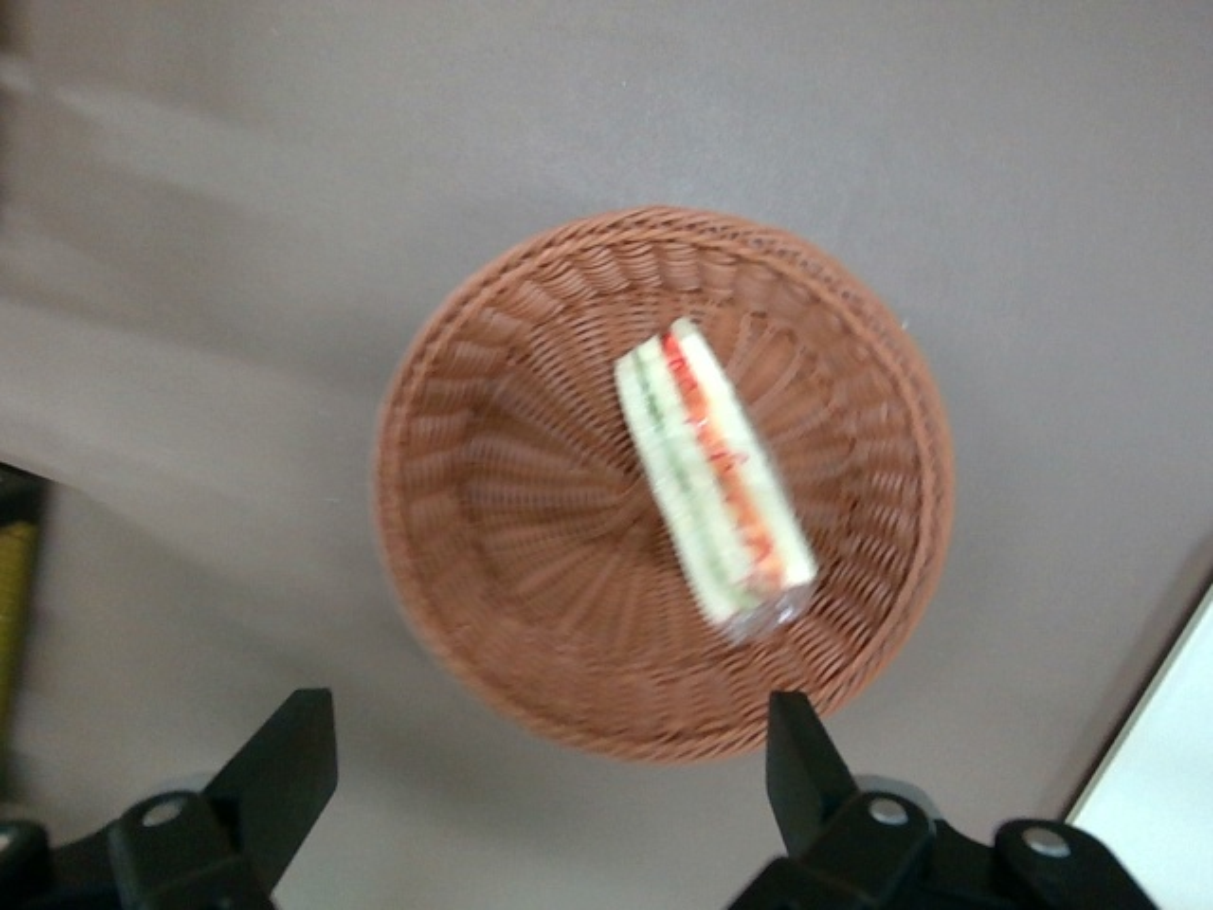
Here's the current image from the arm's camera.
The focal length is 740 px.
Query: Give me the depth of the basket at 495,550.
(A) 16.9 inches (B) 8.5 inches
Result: A
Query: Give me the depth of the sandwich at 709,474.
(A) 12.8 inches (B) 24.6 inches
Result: A
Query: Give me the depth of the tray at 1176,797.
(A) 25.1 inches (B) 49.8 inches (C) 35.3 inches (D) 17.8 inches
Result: D
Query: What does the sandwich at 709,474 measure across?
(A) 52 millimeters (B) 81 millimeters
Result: A
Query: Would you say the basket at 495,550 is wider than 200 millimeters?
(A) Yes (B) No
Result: A
